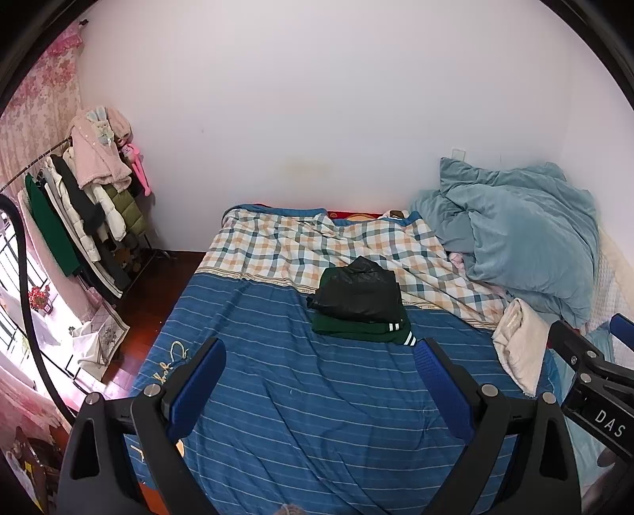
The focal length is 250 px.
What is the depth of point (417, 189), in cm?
115.3
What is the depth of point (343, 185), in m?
1.216
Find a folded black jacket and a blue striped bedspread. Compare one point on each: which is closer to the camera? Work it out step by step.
Folded black jacket: at (359, 291), depth: about 80.4 cm
Blue striped bedspread: at (277, 380), depth: about 65.6 cm
Depths: 65.6 < 80.4
Answer: blue striped bedspread
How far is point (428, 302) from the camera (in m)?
0.823
